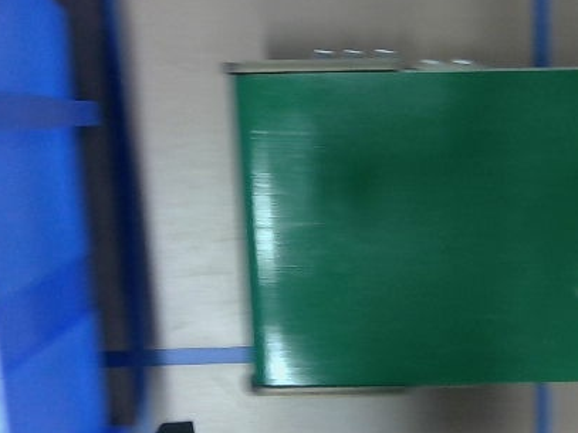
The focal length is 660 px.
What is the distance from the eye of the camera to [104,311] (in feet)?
1.314

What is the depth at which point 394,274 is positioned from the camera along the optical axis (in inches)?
12.39

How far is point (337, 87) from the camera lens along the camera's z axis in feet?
0.995

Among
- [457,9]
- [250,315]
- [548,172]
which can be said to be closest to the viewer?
[548,172]

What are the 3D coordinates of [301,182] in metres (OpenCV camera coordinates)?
(0.006, -0.016, 0.311)

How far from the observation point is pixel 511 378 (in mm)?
318

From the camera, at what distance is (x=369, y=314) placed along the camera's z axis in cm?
31.8

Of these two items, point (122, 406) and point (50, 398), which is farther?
point (122, 406)

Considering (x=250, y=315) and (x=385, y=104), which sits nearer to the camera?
(x=385, y=104)

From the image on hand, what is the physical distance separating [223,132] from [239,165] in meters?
0.070

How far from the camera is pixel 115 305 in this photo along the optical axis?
15.74 inches

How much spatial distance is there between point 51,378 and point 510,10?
0.308 m

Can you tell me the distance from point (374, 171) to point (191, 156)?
0.122 metres

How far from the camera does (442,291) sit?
0.314 metres

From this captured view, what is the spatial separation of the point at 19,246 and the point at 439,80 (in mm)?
204

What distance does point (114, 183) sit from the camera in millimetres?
388

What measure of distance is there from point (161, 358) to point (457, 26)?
25.9 centimetres

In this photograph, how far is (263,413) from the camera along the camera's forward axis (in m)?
0.403

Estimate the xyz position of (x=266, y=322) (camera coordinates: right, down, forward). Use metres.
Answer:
(-0.011, 0.051, 0.322)

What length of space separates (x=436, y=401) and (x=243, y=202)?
18.0 centimetres

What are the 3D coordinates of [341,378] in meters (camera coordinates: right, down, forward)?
(0.026, 0.079, 0.323)

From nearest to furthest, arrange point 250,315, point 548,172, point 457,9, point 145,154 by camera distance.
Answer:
point 548,172 → point 250,315 → point 457,9 → point 145,154
